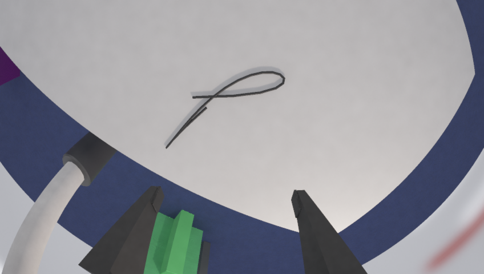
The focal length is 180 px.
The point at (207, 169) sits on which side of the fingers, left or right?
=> left
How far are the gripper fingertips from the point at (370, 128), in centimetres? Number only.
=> 24.4
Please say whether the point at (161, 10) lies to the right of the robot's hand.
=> No.
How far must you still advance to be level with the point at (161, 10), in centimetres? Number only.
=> 11.6
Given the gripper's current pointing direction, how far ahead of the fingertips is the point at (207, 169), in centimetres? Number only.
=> 11.7
